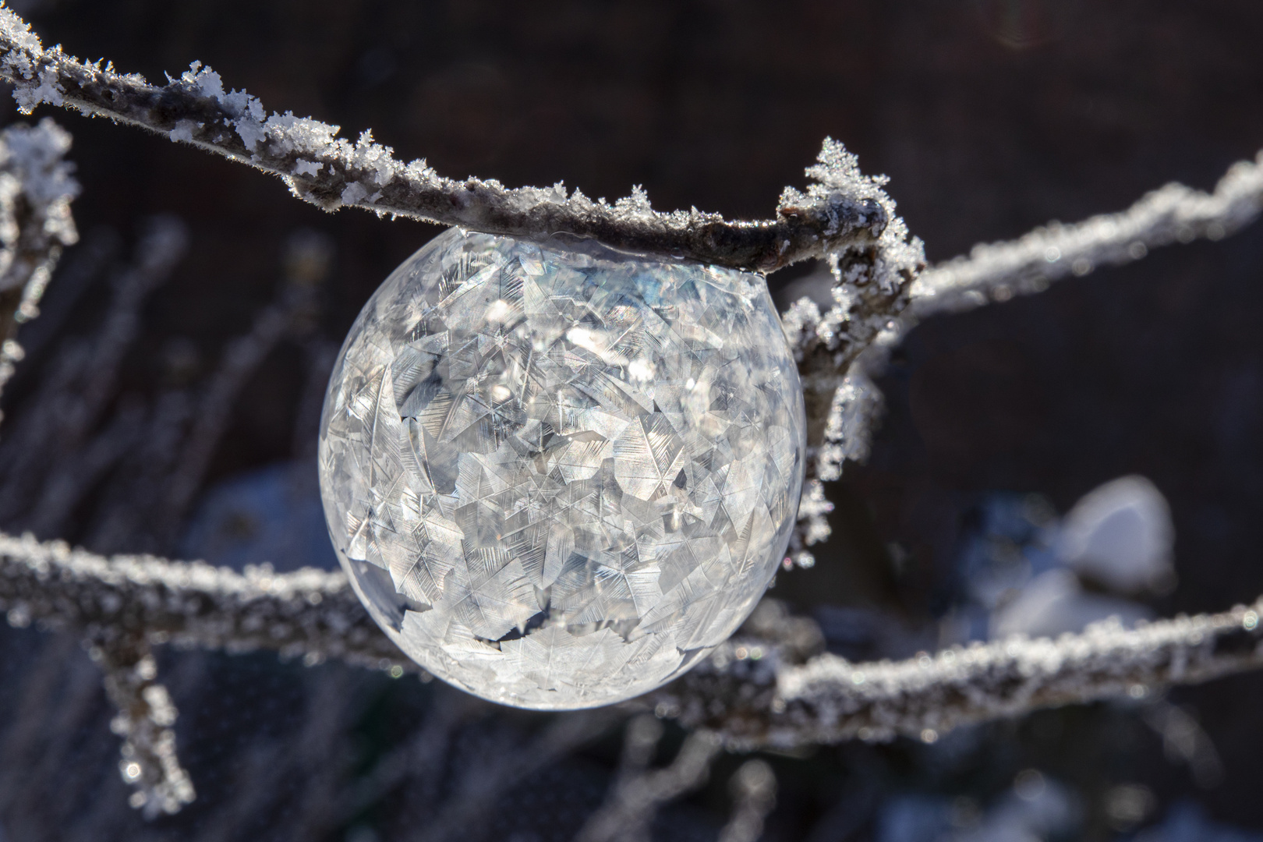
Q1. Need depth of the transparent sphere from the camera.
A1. It's about 102 mm away.

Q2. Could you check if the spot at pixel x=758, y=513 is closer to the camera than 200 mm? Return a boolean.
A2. true

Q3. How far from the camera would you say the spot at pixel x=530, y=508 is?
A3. I'd say 103 mm.

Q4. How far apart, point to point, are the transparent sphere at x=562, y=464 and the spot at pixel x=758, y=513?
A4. ~23 mm

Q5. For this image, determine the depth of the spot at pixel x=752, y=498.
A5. 109 mm, roughly.

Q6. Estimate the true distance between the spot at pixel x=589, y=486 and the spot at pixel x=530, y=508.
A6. roughly 6 mm

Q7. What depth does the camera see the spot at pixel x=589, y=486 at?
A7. I'd say 102 mm.

